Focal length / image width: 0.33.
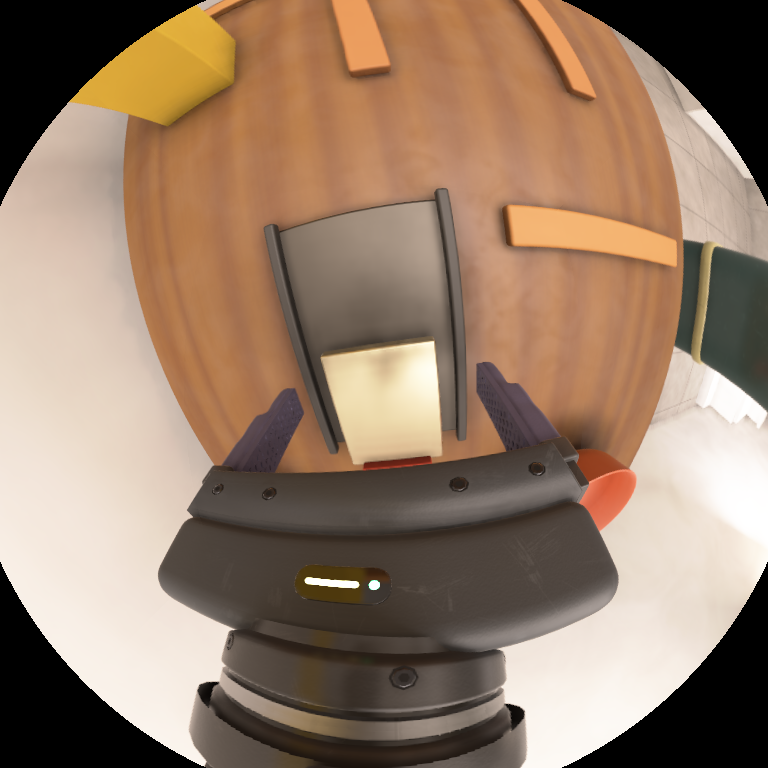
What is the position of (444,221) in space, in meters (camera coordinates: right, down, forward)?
(0.036, -0.098, 0.129)

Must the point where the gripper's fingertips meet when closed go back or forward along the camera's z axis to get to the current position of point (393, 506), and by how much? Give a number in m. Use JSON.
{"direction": "back", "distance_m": 0.099}

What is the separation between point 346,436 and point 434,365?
8.7cm

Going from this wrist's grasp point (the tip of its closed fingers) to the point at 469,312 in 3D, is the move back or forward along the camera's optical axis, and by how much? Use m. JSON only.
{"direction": "forward", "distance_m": 0.020}

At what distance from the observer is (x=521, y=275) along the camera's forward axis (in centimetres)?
15.6

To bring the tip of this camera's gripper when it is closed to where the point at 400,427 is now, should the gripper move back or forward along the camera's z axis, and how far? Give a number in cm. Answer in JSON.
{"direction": "forward", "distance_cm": 3.4}

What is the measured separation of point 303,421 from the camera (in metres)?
0.22

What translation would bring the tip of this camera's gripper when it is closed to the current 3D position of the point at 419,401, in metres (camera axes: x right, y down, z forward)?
(0.024, 0.009, 0.023)

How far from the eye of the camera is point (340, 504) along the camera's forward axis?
56mm

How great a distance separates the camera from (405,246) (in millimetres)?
146

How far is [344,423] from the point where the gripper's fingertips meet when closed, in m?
0.05

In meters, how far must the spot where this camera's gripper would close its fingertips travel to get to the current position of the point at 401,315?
0.05

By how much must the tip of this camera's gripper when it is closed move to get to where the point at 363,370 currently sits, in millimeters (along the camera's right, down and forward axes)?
(-14, -12, 14)

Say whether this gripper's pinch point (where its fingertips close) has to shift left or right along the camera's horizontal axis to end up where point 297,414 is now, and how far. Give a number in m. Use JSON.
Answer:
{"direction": "left", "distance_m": 0.054}

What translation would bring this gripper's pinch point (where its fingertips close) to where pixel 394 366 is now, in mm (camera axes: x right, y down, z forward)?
(6, -15, 12)

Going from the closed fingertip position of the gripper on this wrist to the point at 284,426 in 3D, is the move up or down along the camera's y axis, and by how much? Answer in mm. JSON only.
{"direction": "down", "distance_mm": 20}

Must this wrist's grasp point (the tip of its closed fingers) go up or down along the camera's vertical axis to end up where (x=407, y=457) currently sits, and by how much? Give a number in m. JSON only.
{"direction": "down", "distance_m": 0.056}

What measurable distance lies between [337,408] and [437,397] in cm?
7.1

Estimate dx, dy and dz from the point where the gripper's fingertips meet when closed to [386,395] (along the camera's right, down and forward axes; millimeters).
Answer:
(1, 4, 22)

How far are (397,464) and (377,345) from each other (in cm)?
9.6
